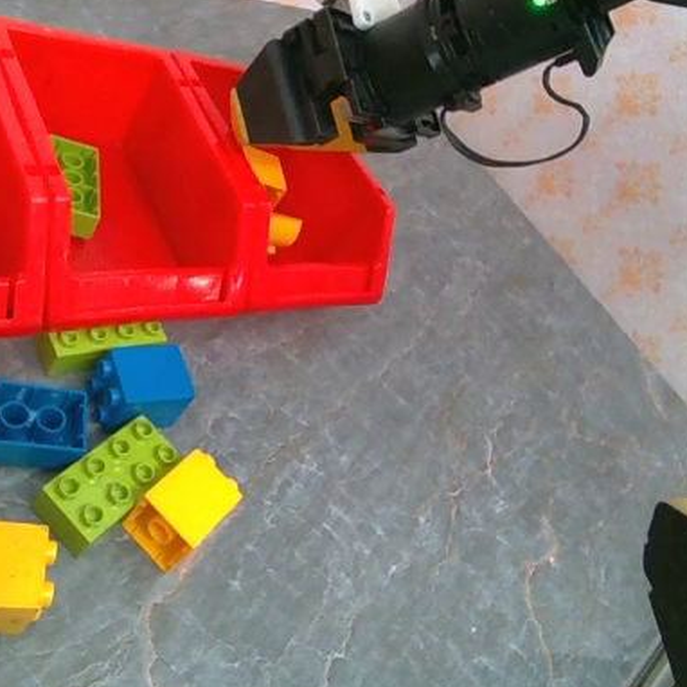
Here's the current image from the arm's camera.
Of the yellow square brick at pixel <193, 499> or the blue brick at pixel <26, 427>, which one would someone be wrong to call the one on the right in this photo?
Answer: the blue brick
Between the blue brick at pixel <26, 427> and the yellow square brick at pixel <193, 499>, which has the smaller pixel column number, counting from the image's left edge: the yellow square brick at pixel <193, 499> or the blue brick at pixel <26, 427>?
Answer: the blue brick
